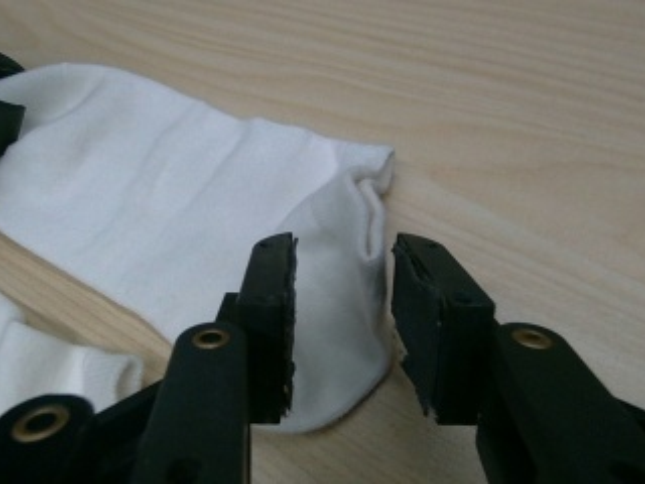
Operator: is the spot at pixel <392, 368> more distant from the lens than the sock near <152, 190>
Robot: Nope
